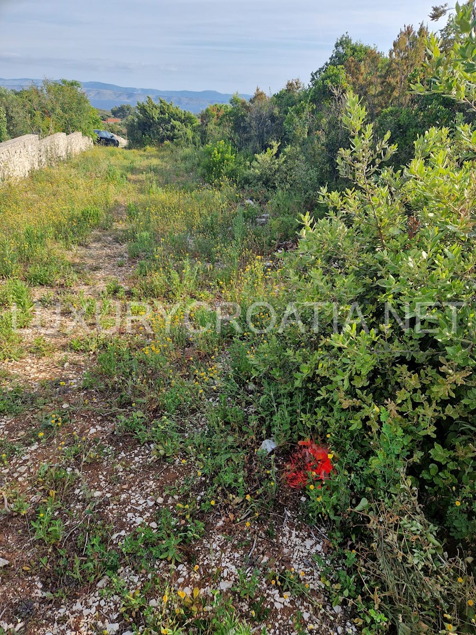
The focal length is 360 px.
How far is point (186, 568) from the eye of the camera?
6.98 feet

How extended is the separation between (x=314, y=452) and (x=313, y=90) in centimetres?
1487

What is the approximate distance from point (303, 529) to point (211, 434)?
99 cm

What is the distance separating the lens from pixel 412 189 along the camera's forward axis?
249 centimetres

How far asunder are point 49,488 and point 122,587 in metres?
0.96

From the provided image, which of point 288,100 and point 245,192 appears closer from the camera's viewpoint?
point 245,192

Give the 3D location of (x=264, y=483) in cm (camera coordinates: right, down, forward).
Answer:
(18, 114, 250)

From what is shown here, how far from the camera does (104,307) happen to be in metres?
4.77

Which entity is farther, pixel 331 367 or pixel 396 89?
pixel 396 89

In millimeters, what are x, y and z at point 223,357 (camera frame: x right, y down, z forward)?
(-149, 430, 3854)

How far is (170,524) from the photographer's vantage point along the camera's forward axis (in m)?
2.28

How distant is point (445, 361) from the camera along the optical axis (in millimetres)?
1900

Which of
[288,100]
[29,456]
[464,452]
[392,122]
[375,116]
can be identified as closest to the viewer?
[464,452]

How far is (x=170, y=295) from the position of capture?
5.23 metres

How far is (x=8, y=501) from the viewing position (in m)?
2.55

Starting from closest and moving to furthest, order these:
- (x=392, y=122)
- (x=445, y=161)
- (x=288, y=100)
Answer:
(x=445, y=161)
(x=392, y=122)
(x=288, y=100)

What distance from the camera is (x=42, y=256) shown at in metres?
5.76

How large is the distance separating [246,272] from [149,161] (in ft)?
41.9

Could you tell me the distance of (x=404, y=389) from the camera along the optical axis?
6.81ft

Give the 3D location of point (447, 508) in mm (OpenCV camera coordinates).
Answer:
(1157, 1052, 2000)

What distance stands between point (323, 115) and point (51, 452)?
976 centimetres

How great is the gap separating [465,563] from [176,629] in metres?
1.47
